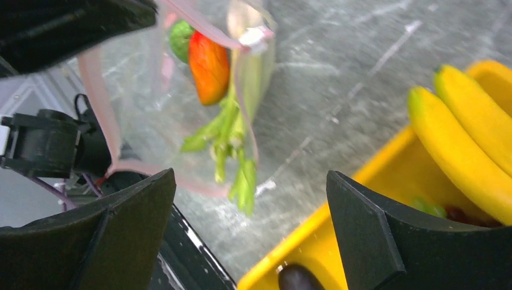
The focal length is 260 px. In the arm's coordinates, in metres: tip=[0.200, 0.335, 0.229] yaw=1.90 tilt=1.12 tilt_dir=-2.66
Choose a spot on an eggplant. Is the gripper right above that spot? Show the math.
Eggplant: pixel (296, 277)
Going straight down, the gripper lands at: (305, 192)
Gap right in the picture ~ -0.009 m
Gap up in the picture ~ -0.097 m
Picture right, in the arm's axes = (cos(yaw), sin(yaw)) = (cos(1.90), sin(1.90)) = (-0.323, 0.946)
Picture up, in the arm's axes = (-sin(yaw), cos(yaw)) = (-0.946, -0.323)
Move = gap right * picture right + gap up * picture up = -0.009 * (-0.323, 0.946) + (-0.097) * (-0.946, -0.323) = (0.095, 0.023) m
Target = tip + move = (0.200, 0.335) + (0.095, 0.023) = (0.295, 0.358) m
Distance to move = sqrt(0.095**2 + 0.023**2) = 0.098 m
Lined up (within 0.02 m)? 0.098 >= 0.02, so no
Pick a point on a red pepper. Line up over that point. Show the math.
Red pepper: pixel (208, 61)
Going straight down, the gripper lands at: (305, 192)
Gap right in the picture ~ -0.114 m
Gap up in the picture ~ 0.172 m
Picture right, in the arm's axes = (cos(yaw), sin(yaw)) = (cos(1.90), sin(1.90)) = (-0.323, 0.946)
Picture up, in the arm's axes = (-sin(yaw), cos(yaw)) = (-0.946, -0.323)
Move = gap right * picture right + gap up * picture up = -0.114 * (-0.323, 0.946) + 0.172 * (-0.946, -0.323) = (-0.126, -0.163) m
Target = tip + move = (0.200, 0.335) + (-0.126, -0.163) = (0.074, 0.172) m
Distance to move = sqrt((-0.126)**2 + (-0.163)**2) = 0.206 m
Already lined up (within 0.02 m)? 0.206 >= 0.02, so no
